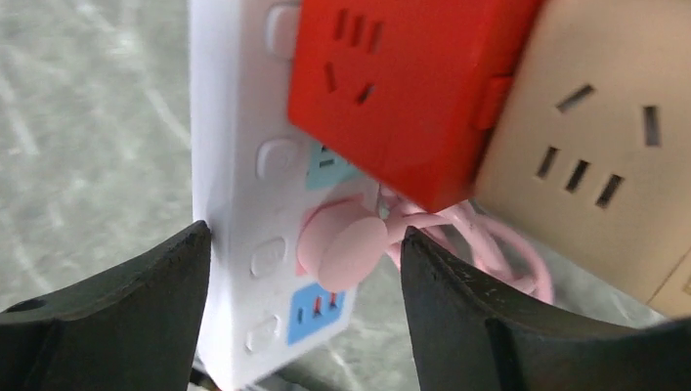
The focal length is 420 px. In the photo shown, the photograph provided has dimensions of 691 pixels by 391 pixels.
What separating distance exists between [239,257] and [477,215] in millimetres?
129

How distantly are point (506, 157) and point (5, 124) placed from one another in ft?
0.792

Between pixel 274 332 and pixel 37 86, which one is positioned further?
pixel 37 86

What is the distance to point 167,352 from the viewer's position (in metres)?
0.102

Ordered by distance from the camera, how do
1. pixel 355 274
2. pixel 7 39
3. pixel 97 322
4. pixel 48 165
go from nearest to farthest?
pixel 97 322 < pixel 355 274 < pixel 7 39 < pixel 48 165

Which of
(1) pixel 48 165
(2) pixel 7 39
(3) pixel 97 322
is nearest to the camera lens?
(3) pixel 97 322

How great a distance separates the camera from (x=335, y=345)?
10.55 inches

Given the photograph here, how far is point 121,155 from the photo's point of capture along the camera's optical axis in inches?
8.42

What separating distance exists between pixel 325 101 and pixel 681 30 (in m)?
0.073

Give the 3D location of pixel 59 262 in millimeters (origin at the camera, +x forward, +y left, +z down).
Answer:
(245, 172, 40)

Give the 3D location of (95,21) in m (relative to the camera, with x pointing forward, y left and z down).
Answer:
(0.184, 0.115, -0.079)

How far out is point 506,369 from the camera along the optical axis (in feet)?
0.219

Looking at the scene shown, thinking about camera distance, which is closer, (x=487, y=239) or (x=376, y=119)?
(x=376, y=119)

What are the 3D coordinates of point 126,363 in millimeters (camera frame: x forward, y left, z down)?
(81, 43, 33)

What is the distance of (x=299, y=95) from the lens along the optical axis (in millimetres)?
117

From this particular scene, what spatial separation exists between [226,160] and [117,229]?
0.151 metres

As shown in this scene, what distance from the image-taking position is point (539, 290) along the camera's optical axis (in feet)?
0.756

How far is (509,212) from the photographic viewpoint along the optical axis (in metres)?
0.096

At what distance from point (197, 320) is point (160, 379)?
0.029m

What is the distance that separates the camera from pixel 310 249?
147 mm

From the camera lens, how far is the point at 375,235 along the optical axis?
6.04 inches

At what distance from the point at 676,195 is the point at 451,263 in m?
0.048

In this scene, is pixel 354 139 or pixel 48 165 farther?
pixel 48 165
